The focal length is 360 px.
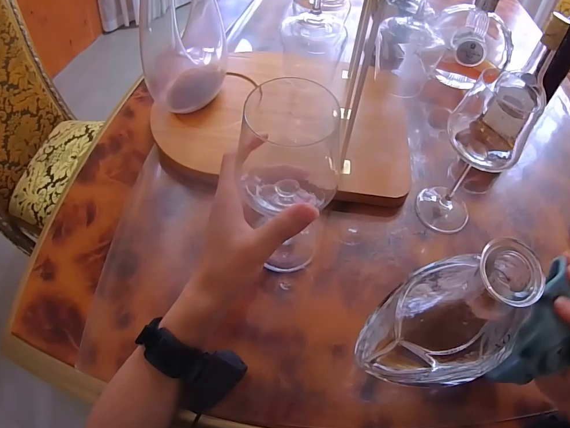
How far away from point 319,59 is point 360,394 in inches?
19.70

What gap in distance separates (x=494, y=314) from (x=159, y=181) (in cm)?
46.3

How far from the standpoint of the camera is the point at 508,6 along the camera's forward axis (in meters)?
0.948

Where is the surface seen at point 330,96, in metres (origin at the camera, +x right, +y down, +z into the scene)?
(0.066, -0.179, 0.519)

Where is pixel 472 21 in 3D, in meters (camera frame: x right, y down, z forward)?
(0.316, -0.342, 0.495)

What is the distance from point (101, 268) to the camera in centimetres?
39.8

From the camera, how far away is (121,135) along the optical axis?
51.9cm

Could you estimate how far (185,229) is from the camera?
0.447m

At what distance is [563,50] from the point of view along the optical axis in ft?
1.555

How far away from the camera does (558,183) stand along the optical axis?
472 mm

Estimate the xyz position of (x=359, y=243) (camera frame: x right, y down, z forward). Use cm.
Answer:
(9.0, 3.6, 42.3)

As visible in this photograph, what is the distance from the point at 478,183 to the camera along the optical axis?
46.7 cm

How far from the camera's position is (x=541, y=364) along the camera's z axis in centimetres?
19.7

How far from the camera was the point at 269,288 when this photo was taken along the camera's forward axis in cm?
39.5

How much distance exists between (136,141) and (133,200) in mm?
105

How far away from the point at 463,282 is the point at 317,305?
186mm
